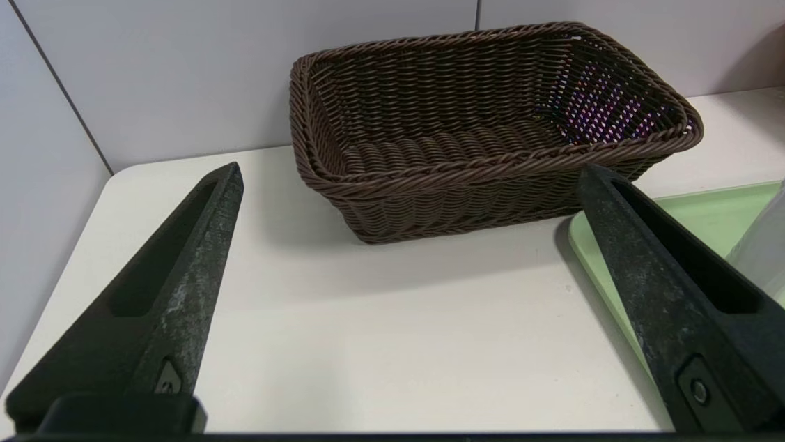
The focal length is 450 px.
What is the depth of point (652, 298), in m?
0.09
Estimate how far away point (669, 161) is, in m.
0.43
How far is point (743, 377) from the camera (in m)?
0.07
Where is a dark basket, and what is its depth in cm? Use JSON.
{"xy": [452, 125], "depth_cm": 47.8}
